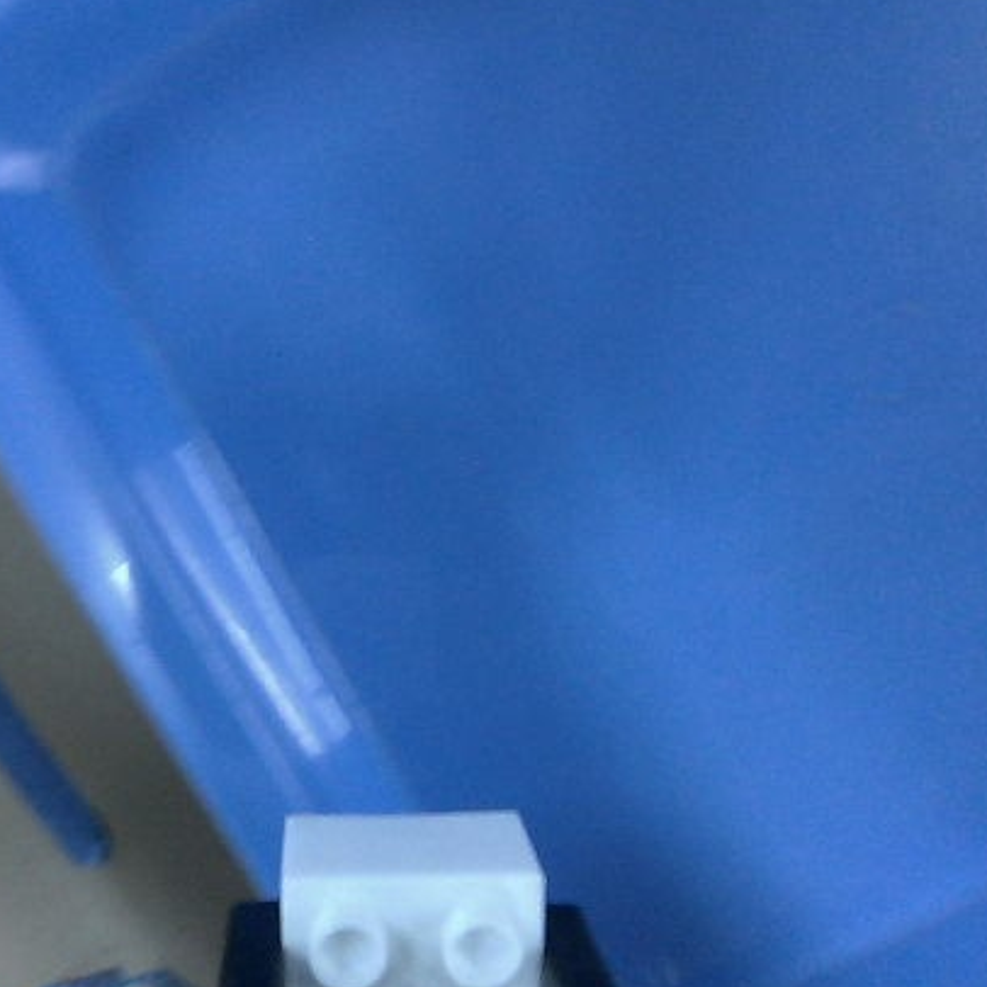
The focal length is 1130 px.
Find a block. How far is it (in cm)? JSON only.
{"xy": [412, 915], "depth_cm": 14.2}
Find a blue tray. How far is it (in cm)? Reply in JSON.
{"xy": [536, 392], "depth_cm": 21.3}
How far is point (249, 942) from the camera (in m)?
0.144
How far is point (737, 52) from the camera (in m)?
0.198
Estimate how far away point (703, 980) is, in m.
0.240
